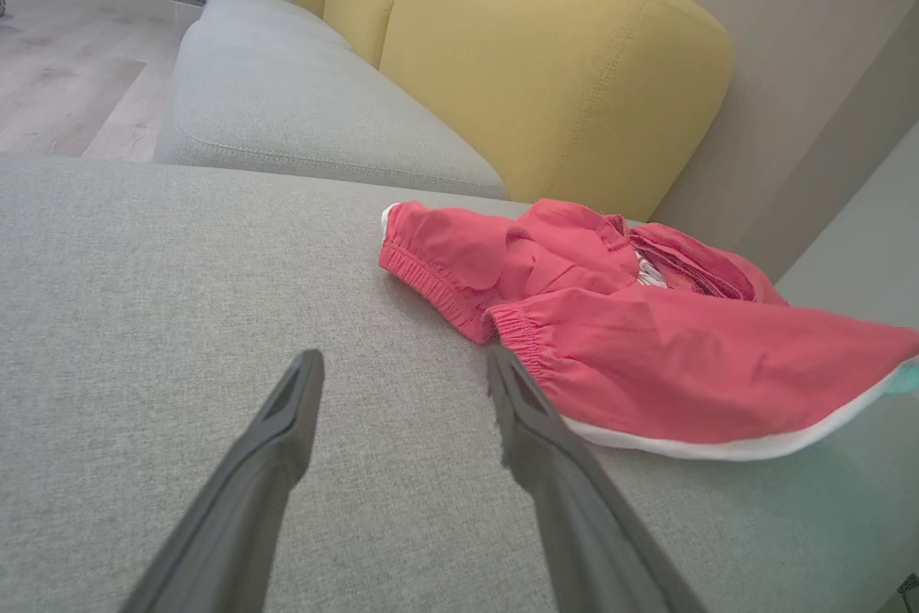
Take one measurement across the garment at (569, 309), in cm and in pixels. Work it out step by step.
True size ≈ 31.1 cm
Edge pixels: (385, 234), (846, 422)
Apparent size = √((846 - 385)² + (422 - 234)²) = 498 px
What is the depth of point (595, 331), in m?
0.219
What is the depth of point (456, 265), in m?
0.246
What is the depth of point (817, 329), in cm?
27.7
